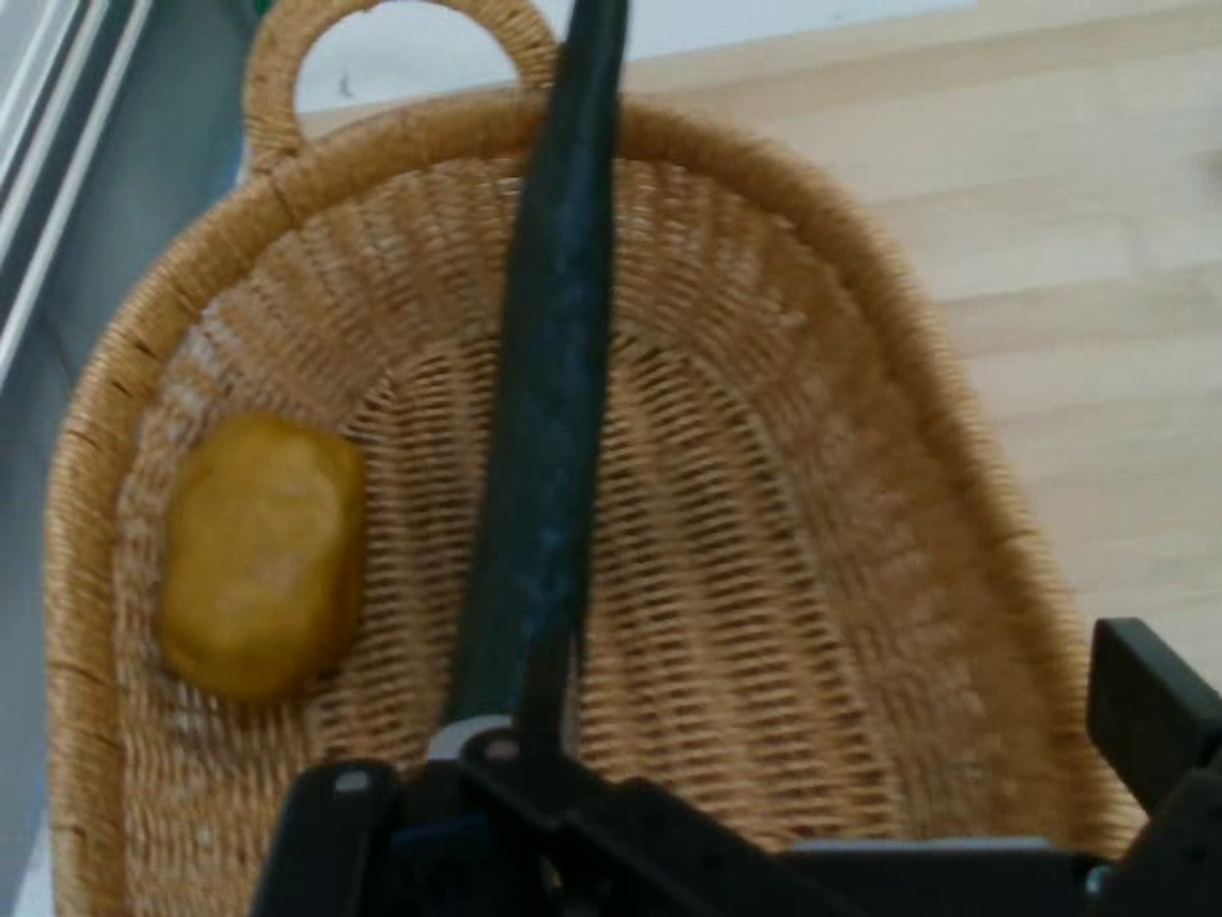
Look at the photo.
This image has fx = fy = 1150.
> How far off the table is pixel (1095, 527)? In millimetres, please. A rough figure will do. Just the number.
0
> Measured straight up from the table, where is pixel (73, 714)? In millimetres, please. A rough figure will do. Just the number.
75
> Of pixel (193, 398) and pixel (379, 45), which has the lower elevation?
pixel (379, 45)
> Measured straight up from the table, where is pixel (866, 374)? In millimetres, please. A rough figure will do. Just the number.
42
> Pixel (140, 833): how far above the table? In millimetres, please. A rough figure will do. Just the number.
44
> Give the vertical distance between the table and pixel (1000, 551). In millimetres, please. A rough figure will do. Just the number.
61
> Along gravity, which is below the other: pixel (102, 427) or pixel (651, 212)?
pixel (651, 212)
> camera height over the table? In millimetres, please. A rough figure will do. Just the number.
356
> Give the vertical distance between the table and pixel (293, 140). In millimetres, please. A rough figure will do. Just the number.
87
